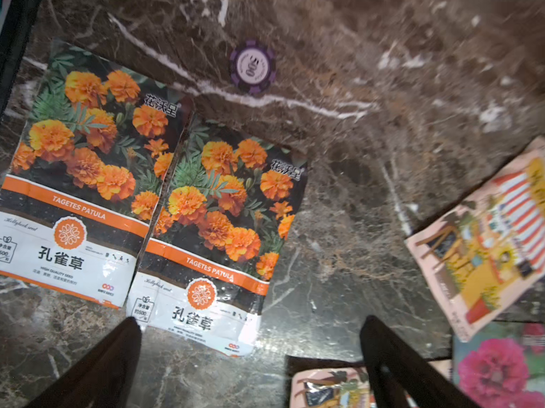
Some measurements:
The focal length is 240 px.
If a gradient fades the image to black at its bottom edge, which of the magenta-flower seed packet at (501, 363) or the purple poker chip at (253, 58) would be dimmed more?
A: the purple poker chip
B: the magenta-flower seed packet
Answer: B
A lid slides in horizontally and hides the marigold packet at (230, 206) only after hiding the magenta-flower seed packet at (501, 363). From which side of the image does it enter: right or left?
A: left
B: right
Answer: B
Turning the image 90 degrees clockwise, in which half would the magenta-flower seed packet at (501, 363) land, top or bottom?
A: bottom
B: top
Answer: A
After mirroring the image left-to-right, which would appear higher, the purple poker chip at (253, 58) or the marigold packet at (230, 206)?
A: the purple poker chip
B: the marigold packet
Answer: A
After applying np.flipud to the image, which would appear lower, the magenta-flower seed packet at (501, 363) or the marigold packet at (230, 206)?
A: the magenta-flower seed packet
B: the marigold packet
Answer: B
